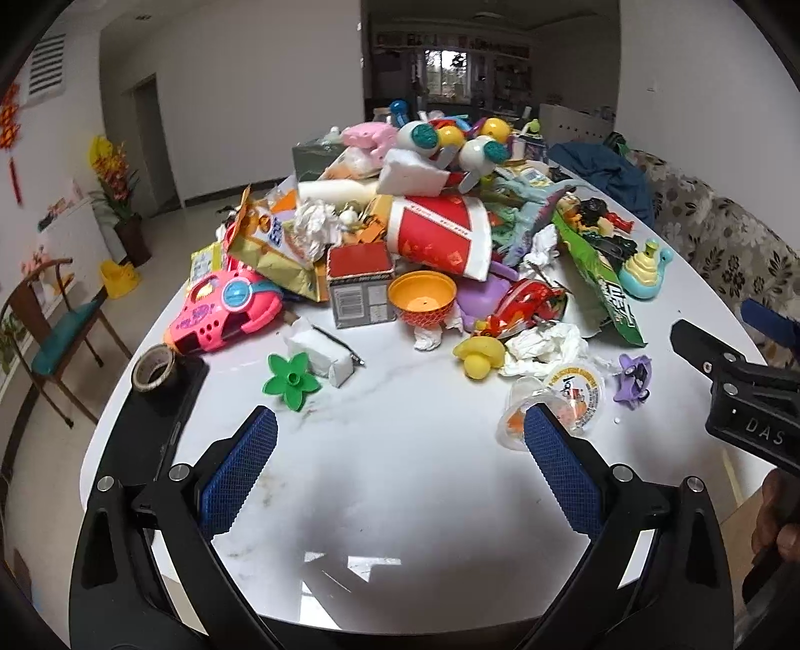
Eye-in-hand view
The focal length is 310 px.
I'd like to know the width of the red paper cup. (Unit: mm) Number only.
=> 83
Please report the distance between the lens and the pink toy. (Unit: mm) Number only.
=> 222
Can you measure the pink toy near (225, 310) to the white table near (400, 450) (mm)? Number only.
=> 174
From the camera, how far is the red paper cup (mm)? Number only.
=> 225
